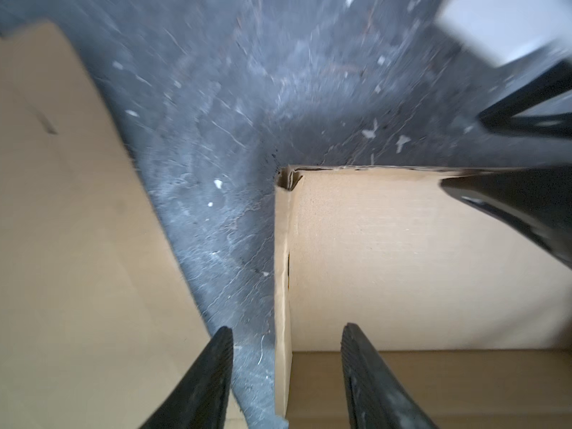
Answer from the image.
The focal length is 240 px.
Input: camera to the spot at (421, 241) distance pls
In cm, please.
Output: 19.3 centimeters
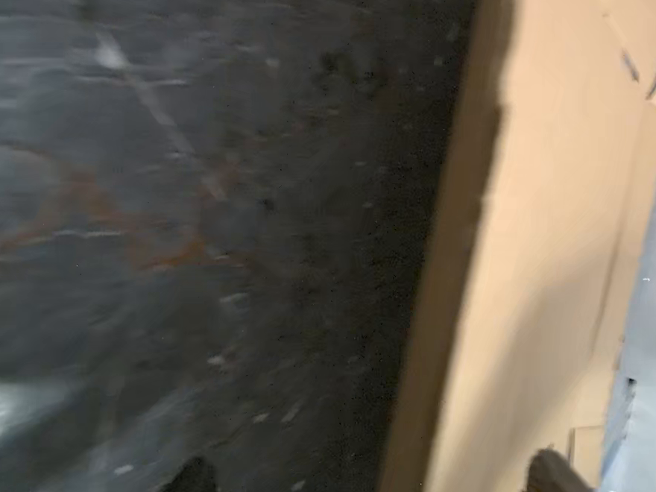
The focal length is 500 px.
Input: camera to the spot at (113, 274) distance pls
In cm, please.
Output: 10.2 centimeters
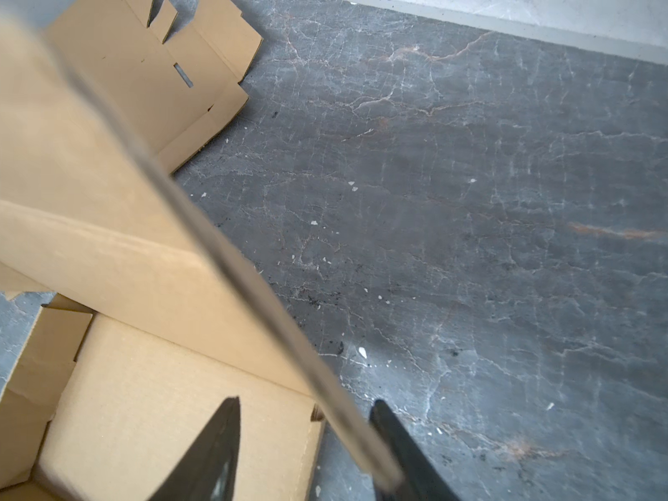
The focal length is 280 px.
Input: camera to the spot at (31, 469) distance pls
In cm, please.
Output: 23.4 centimeters
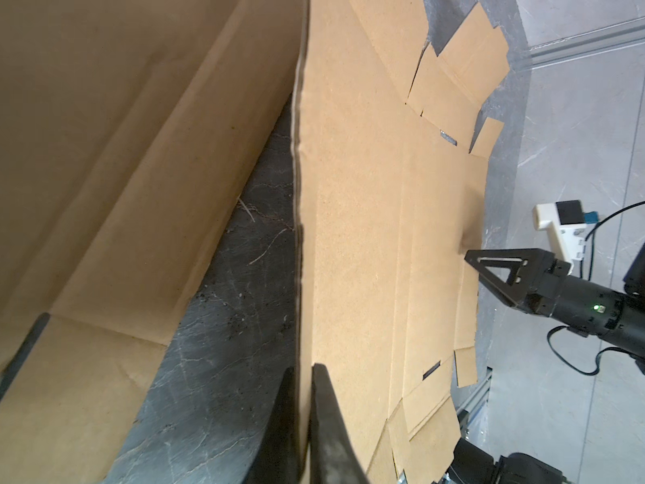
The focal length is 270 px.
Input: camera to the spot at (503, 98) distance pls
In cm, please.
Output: 50.3 centimeters
